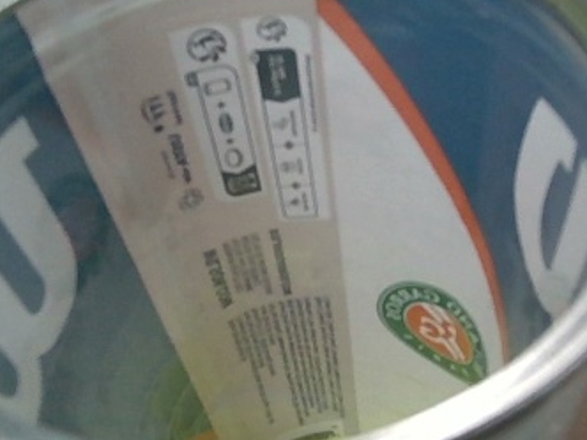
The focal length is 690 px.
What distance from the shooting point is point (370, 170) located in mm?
159

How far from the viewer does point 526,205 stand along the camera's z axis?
0.450 ft

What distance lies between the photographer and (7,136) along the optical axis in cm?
13.3

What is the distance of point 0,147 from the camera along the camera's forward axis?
0.13 m

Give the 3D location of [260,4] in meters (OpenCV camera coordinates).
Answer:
(-0.007, -0.044, 0.142)

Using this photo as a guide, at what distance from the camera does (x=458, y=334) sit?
17.9 cm

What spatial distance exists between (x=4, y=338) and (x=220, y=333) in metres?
0.07

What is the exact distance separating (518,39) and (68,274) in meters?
0.10

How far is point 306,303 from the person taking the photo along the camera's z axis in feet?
0.62

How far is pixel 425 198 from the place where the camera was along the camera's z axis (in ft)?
0.52

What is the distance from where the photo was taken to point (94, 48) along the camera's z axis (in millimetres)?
139

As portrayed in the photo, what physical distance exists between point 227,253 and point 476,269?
0.203 ft

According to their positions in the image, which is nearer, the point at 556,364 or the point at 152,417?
the point at 556,364

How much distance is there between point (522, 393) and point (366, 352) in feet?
0.43

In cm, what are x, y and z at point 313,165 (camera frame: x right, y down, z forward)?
(0.5, -1.3, 16.1)

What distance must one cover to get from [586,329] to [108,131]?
0.355 ft

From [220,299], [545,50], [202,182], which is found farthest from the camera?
[220,299]

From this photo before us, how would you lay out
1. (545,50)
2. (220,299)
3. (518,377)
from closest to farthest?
(518,377)
(545,50)
(220,299)

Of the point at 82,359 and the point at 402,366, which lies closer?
the point at 82,359

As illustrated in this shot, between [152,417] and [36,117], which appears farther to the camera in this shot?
[152,417]

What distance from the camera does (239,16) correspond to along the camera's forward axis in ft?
0.47

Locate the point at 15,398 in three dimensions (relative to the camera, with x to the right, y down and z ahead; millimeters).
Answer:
(-50, 32, 130)
